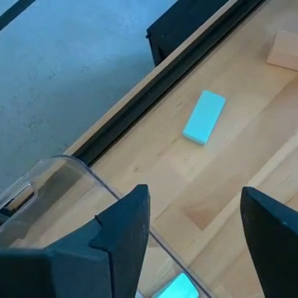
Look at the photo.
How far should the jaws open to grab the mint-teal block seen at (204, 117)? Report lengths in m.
0.033
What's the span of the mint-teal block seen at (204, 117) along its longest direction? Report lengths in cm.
6.4
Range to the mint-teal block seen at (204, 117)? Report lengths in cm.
32.1
